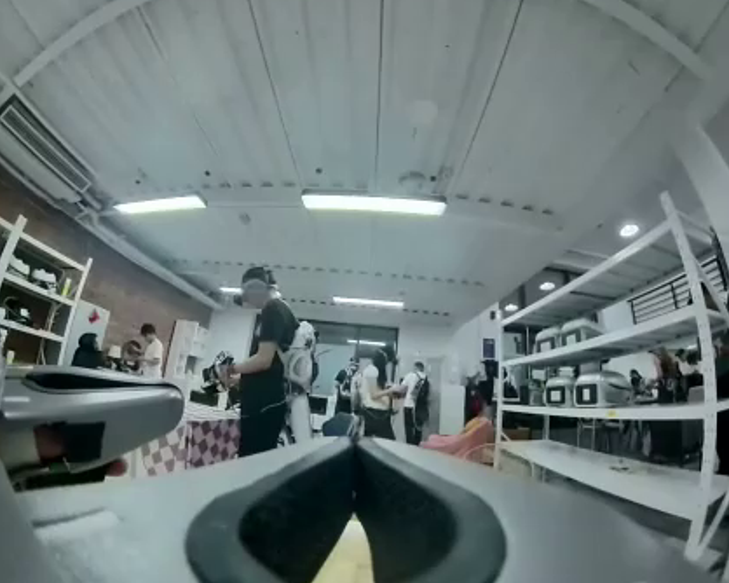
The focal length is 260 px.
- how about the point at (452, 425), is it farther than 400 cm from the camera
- Yes
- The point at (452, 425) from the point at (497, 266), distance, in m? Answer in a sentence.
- The direct distance between the point at (452, 425) and the point at (497, 266) works out to 3.444 m.
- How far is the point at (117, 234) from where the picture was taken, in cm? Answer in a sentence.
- The z-distance from the camera to the point at (117, 234) is 319.9 cm.
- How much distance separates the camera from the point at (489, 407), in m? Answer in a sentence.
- Along the camera's viewing axis, the point at (489, 407) is 5.072 m out.
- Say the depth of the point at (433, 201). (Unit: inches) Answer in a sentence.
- Relative to the camera, the point at (433, 201) sits at a depth of 81.4 in.
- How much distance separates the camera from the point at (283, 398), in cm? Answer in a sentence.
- From the lens, the point at (283, 398) is about 137.8 cm away.
